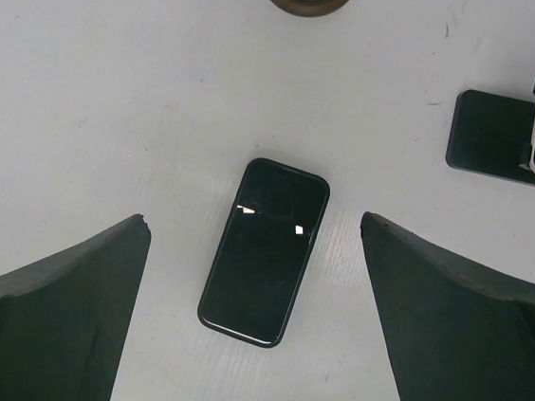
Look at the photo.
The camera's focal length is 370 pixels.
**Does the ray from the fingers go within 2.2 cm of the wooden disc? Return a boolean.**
False

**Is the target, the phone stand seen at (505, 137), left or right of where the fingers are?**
right

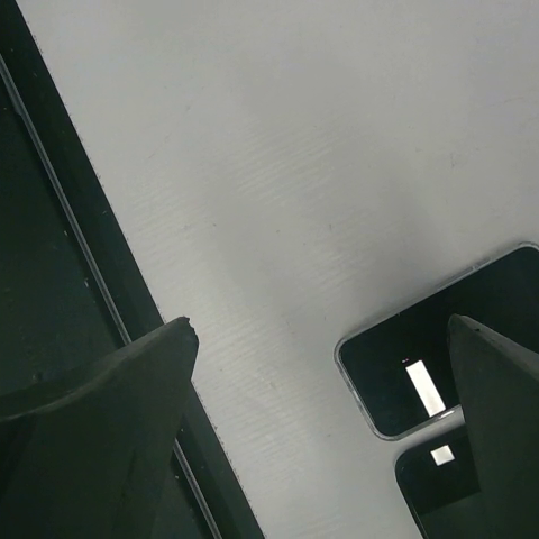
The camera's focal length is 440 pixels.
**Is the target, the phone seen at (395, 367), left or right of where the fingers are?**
right

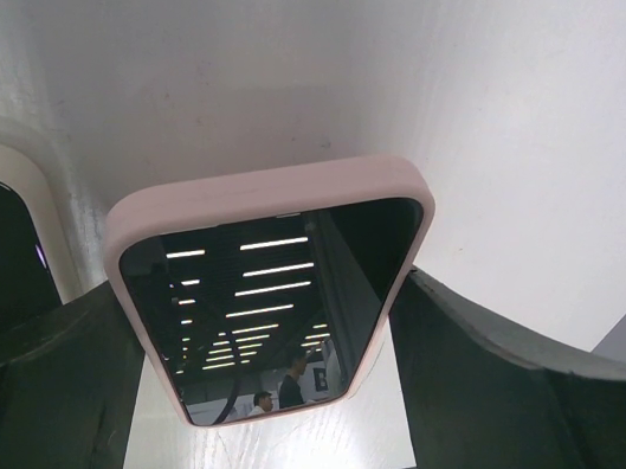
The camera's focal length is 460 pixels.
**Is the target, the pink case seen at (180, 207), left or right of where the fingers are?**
left

